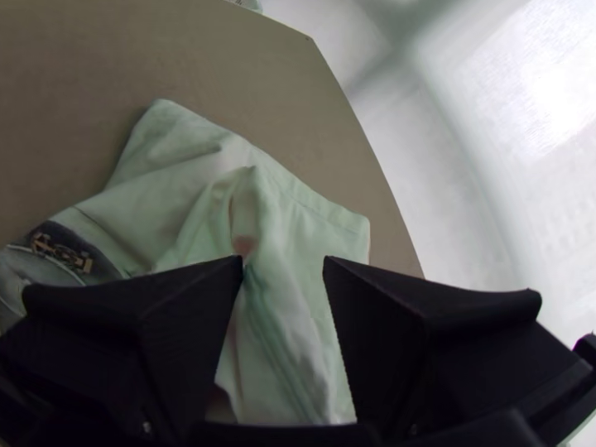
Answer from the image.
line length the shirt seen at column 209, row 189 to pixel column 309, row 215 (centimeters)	13.1
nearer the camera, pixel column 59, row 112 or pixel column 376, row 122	pixel column 59, row 112
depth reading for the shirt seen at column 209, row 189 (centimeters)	16.8
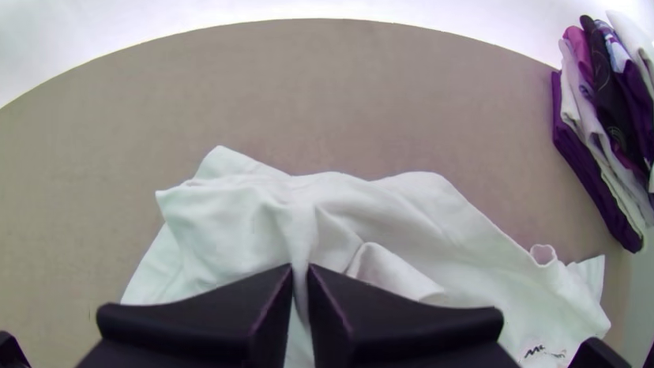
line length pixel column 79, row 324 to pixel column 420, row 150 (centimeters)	33.9
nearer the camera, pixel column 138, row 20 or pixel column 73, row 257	pixel column 73, row 257
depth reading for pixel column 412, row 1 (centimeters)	28.0
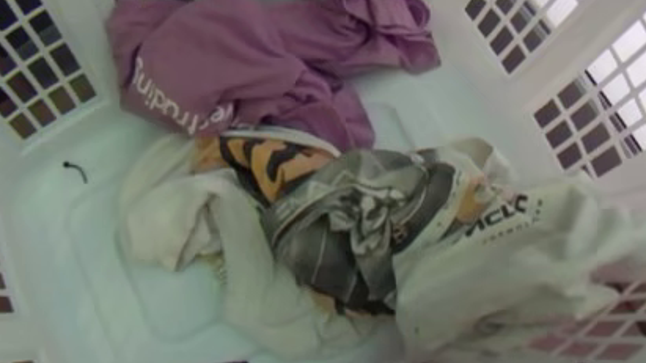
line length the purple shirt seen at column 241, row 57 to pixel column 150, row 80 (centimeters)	7.4
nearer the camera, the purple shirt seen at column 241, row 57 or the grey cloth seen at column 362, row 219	grey cloth
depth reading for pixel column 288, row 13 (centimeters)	43.4
